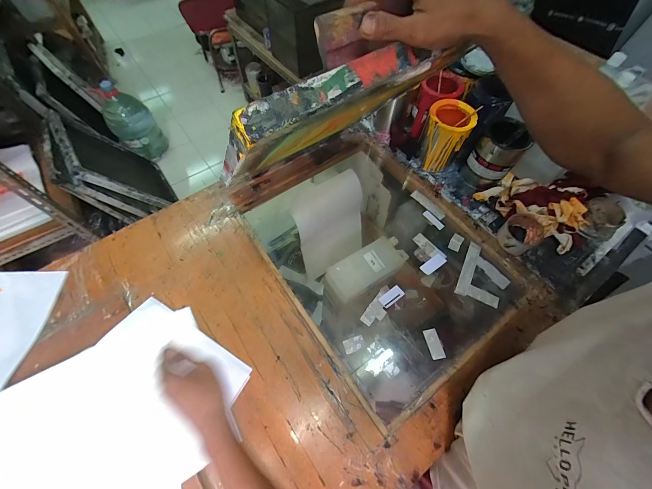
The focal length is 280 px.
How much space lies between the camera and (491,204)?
695 millimetres

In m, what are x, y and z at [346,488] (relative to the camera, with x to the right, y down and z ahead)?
(0.032, 0.386, 0.443)

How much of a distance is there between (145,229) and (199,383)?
44.3 cm

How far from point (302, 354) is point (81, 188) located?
3.955 ft

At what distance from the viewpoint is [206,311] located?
0.57m

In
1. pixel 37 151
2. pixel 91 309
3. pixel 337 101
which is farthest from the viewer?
pixel 37 151

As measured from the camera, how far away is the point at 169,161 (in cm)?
171.6

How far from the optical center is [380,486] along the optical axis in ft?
1.46

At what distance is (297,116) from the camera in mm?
253

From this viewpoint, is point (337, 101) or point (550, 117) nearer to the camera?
point (337, 101)

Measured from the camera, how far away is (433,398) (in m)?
0.51

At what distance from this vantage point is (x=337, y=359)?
1.760 ft

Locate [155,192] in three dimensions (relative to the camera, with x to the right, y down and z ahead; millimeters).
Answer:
(-913, -281, 1497)

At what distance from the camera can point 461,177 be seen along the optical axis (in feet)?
2.41

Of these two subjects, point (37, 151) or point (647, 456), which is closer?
point (647, 456)

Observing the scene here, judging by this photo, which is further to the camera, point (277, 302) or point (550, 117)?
point (277, 302)

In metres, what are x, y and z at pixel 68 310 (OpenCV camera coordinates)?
(-0.518, 0.133, 0.562)

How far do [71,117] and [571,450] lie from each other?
199.5 cm

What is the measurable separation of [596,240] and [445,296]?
0.41m

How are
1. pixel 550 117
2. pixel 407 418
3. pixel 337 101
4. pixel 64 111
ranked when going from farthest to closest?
1. pixel 64 111
2. pixel 407 418
3. pixel 550 117
4. pixel 337 101

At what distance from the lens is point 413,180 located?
74.5 cm

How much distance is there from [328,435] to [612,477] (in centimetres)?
39.3

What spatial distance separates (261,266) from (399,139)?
539 mm
